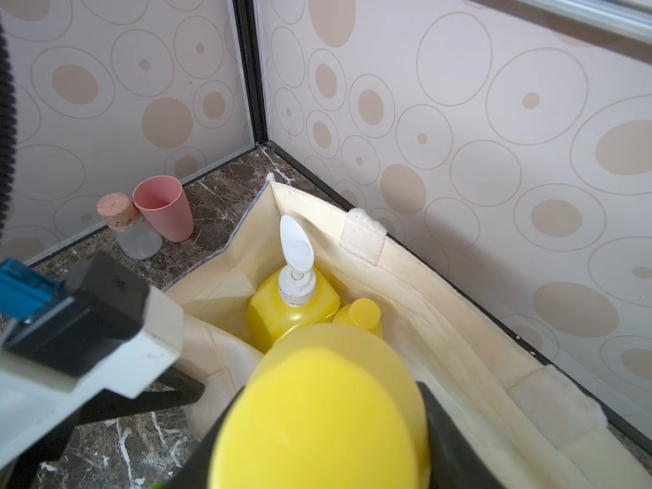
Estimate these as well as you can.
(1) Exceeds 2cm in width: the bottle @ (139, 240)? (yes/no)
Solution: Yes
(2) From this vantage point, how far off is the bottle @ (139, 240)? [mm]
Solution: 484
